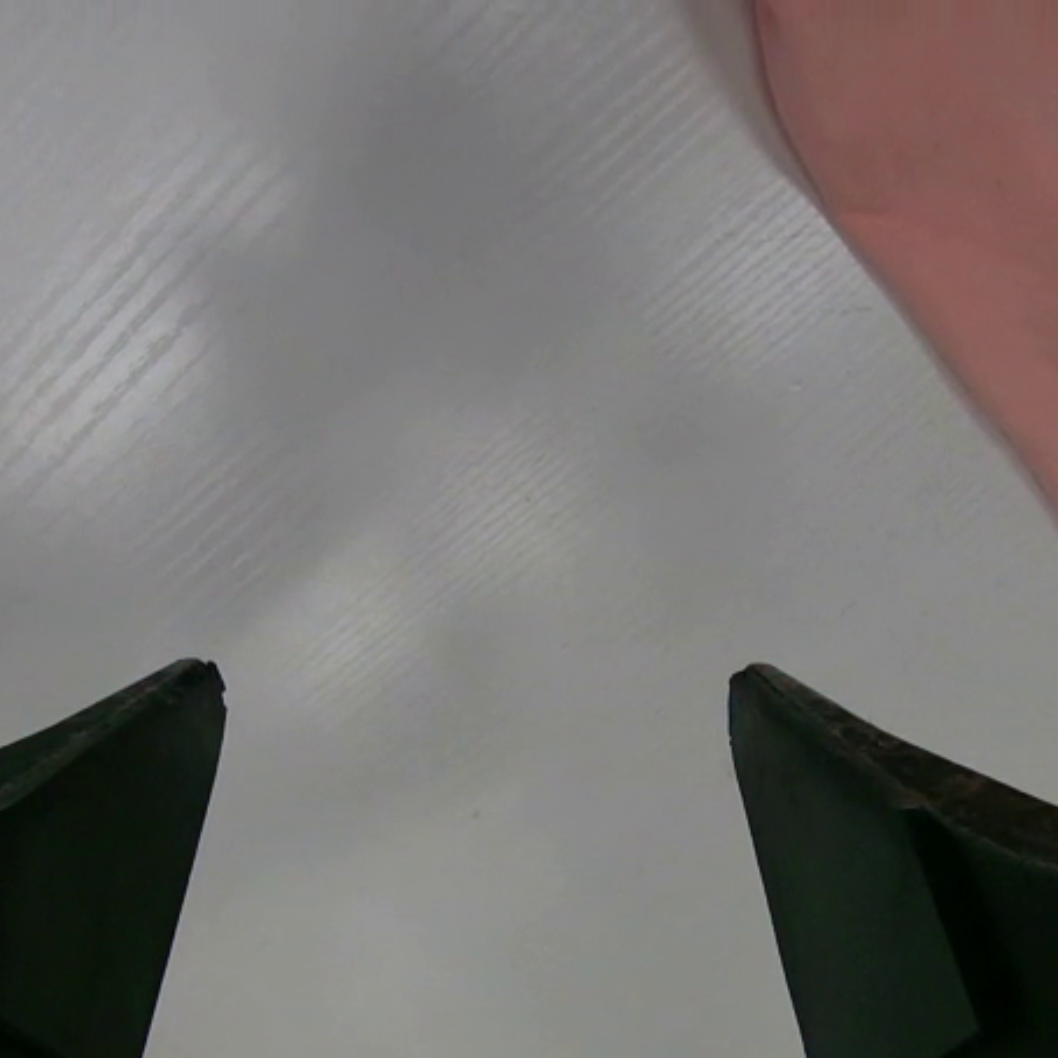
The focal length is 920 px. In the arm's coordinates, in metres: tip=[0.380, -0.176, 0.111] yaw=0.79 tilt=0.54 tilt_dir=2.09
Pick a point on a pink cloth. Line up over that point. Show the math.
Pink cloth: pixel (1031, 161)
Spot straight below the gripper: (432, 504)
Error right in the picture ≈ 0.149 m
Error up in the picture ≈ 0.081 m
Picture right, in the arm's axes = (cos(yaw), sin(yaw)) = (cos(0.79), sin(0.79)) = (0.704, 0.710)
Picture up, in the arm's axes = (-sin(yaw), cos(yaw)) = (-0.710, 0.704)
Move = error right * picture right + error up * picture up = 0.149 * (0.704, 0.710) + 0.081 * (-0.710, 0.704) = (0.047, 0.163) m
Target = tip + move = (0.380, -0.176) + (0.047, 0.163) = (0.427, -0.013) m
Distance to move = sqrt(0.047^2 + 0.163^2) = 0.170 m
Lined up already (within 0.02 m)? 0.170 >= 0.02, so no
